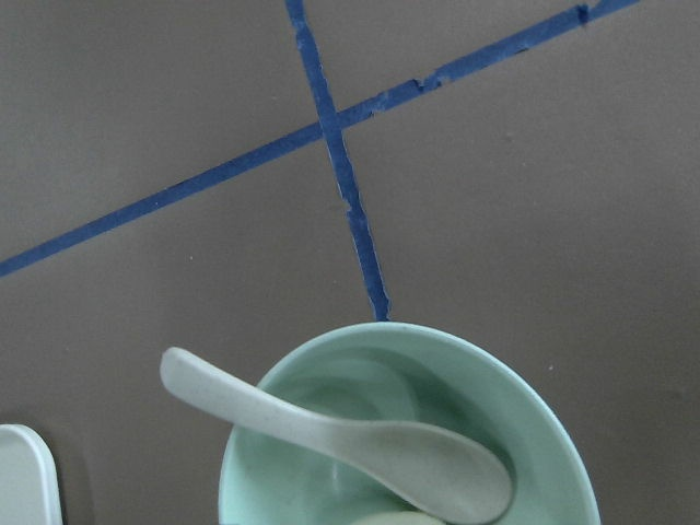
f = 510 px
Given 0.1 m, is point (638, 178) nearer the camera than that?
no
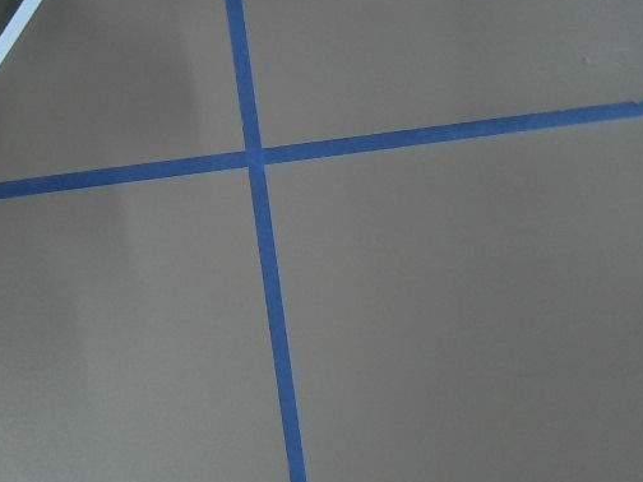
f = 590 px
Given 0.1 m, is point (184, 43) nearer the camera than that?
no
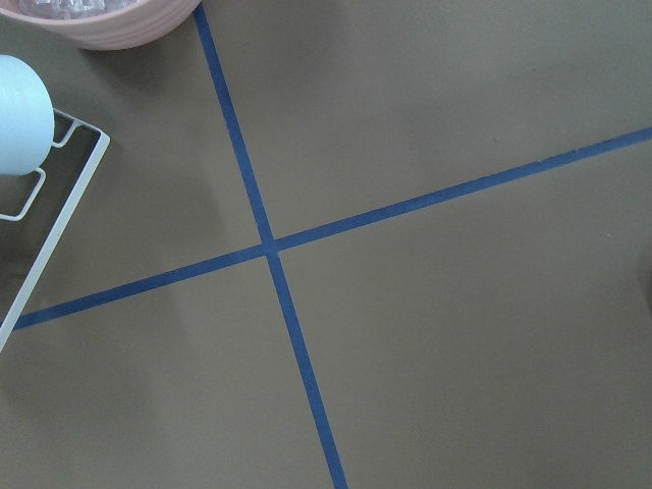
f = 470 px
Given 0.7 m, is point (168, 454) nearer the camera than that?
yes
